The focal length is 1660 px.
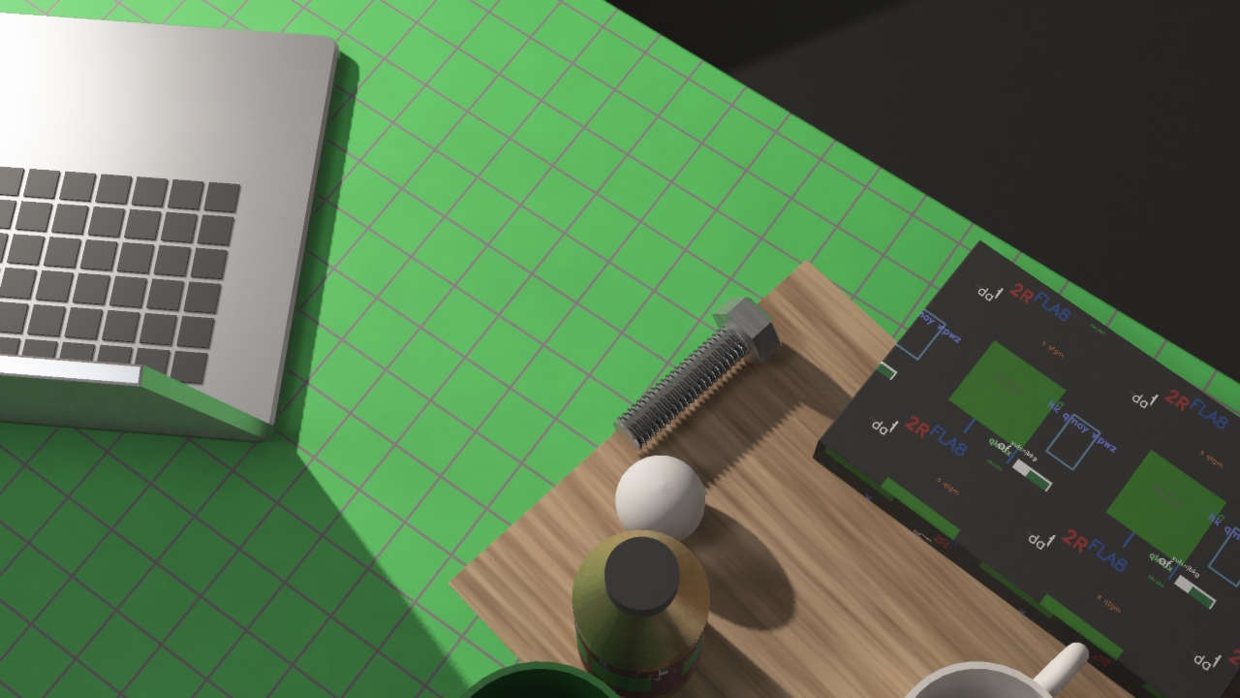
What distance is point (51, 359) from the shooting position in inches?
24.05

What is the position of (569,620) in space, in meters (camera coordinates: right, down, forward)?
(-0.024, 0.129, 0.789)

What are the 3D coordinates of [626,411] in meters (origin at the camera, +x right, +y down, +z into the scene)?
(0.003, 0.031, 0.812)

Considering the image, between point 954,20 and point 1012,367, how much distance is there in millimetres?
1083

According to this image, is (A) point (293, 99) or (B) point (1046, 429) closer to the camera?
(B) point (1046, 429)

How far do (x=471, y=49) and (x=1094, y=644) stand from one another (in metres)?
0.448

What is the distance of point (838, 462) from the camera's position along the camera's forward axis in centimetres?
79.9

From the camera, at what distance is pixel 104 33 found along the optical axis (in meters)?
0.899

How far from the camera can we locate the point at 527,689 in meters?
0.711

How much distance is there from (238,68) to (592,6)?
0.195 metres

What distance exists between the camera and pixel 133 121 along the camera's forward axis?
87.9 centimetres

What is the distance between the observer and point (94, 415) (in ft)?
2.456

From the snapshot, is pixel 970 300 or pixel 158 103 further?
pixel 158 103

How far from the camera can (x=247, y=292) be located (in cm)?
84.2

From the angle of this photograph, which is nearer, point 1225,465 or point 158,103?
point 1225,465

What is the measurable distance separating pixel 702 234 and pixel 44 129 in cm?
35.2

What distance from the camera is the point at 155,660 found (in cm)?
78.4
